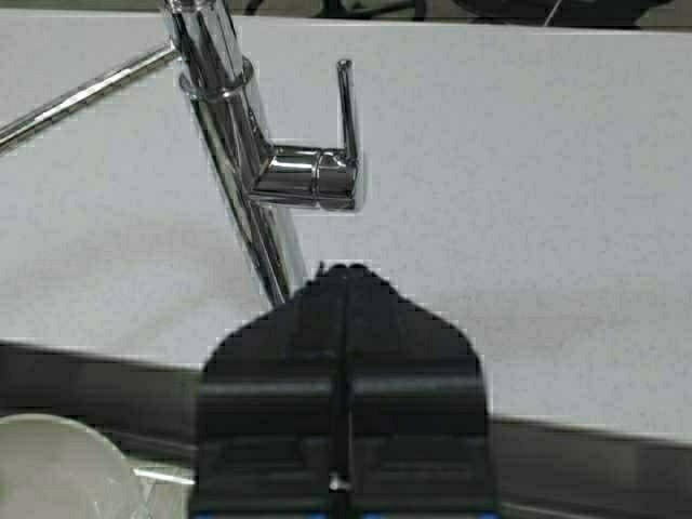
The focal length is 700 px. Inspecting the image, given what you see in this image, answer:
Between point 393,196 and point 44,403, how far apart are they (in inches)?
15.50

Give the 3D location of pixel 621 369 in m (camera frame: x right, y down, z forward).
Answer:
(0.181, 0.093, 0.508)

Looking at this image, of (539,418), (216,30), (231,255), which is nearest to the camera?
(216,30)

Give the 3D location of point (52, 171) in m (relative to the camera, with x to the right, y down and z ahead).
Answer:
(-0.316, -0.070, 0.679)

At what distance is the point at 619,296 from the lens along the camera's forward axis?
1.790ft

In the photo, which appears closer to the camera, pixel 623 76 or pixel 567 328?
pixel 567 328

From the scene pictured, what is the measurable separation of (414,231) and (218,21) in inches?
12.48

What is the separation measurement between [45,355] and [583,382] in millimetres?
429

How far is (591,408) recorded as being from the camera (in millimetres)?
491

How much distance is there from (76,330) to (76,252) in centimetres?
8.3

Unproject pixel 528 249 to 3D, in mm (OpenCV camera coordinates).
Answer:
(129, 5, 581)

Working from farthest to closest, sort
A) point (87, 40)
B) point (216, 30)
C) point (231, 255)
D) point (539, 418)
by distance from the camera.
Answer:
point (87, 40)
point (231, 255)
point (539, 418)
point (216, 30)

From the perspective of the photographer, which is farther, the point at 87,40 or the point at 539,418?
the point at 87,40

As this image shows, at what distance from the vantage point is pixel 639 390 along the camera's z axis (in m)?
0.50

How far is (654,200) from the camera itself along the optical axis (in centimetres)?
60.3

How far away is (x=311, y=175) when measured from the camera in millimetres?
384

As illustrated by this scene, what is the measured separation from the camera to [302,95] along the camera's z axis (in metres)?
0.72

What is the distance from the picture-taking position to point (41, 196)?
65.9 cm

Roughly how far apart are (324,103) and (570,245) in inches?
11.45

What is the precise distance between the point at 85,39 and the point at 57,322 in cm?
39.5

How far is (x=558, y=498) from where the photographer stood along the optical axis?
58.0 cm

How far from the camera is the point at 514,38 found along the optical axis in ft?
2.49

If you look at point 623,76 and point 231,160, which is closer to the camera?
point 231,160
